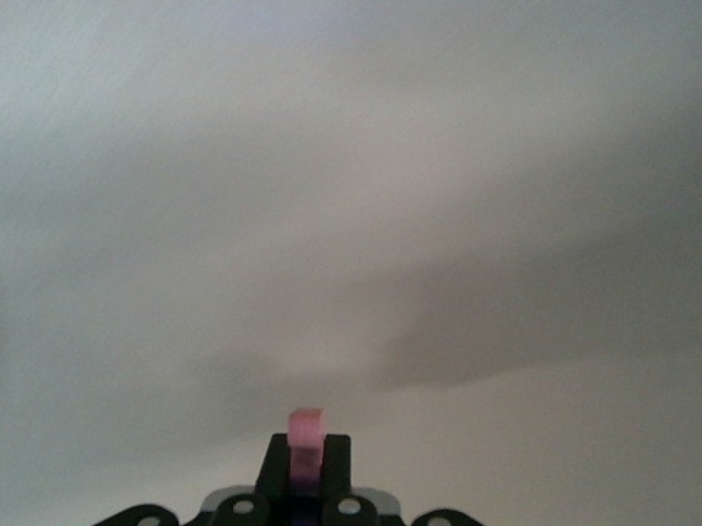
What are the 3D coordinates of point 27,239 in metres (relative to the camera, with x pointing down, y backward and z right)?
(-0.008, -0.183, -0.111)

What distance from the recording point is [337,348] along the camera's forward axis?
198 mm

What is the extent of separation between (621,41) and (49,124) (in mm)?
173

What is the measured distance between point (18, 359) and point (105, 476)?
2.49 inches

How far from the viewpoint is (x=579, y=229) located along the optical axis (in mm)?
177

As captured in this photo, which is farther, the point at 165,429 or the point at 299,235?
the point at 165,429

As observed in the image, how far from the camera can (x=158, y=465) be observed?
0.731ft

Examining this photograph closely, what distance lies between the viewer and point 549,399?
0.204 m

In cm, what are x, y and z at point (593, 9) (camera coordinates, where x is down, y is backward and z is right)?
(-7.1, -15.2, 6.7)

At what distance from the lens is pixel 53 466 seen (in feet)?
0.736

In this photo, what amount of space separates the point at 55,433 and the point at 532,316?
194 mm

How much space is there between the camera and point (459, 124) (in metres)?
0.165

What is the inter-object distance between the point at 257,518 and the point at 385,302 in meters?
0.093

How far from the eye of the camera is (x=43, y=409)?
21.2 centimetres

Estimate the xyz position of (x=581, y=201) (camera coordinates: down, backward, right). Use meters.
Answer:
(-0.020, -0.174, 0.073)

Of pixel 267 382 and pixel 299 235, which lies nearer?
pixel 299 235

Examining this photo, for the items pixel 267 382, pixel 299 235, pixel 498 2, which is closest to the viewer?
pixel 498 2

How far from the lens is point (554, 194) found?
6.81 inches

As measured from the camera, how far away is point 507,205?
17.5 centimetres

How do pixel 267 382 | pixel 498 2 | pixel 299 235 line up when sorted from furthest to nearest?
pixel 267 382 → pixel 299 235 → pixel 498 2

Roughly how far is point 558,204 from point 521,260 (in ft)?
0.071

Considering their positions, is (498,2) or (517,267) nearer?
(498,2)
